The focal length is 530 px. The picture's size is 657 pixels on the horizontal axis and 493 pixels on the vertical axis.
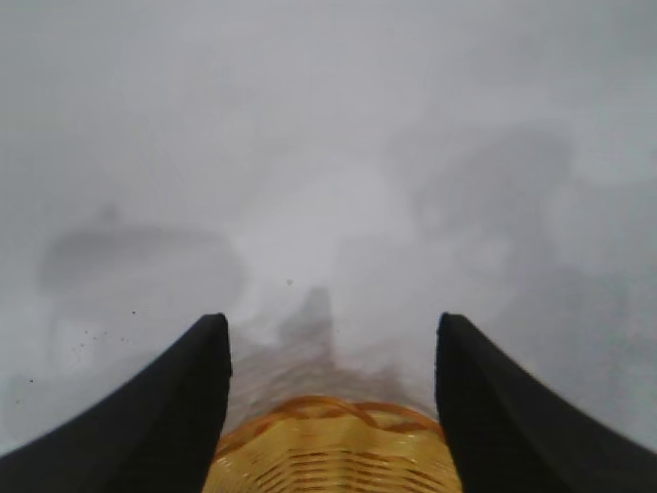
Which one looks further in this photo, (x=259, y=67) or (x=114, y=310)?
(x=259, y=67)

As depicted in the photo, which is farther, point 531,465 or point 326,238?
point 326,238

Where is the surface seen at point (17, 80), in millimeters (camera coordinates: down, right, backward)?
(-69, -143, -241)

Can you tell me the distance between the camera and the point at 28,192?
0.23m

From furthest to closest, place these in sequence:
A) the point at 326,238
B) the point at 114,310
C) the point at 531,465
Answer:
1. the point at 326,238
2. the point at 114,310
3. the point at 531,465

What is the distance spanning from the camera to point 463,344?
104 millimetres

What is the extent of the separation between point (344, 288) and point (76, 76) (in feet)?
0.52

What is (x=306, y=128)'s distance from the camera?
264 mm

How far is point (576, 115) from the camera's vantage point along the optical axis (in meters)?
0.29

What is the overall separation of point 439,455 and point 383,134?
0.15m

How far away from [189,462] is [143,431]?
0.02 meters

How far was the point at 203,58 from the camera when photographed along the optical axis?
260 mm

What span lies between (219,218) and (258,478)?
0.372 ft

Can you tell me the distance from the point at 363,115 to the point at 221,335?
183mm

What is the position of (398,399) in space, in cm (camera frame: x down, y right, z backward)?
(7.9, 3.0, -25.1)

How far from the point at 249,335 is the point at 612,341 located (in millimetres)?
185

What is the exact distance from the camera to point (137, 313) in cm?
23.6

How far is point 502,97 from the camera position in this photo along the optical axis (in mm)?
288

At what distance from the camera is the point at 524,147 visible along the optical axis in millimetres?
285

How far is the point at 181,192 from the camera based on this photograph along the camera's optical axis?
0.25 m

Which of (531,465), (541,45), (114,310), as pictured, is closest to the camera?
(531,465)

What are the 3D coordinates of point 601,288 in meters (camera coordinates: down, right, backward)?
(0.029, 0.139, -0.280)

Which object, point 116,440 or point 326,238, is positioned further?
point 326,238
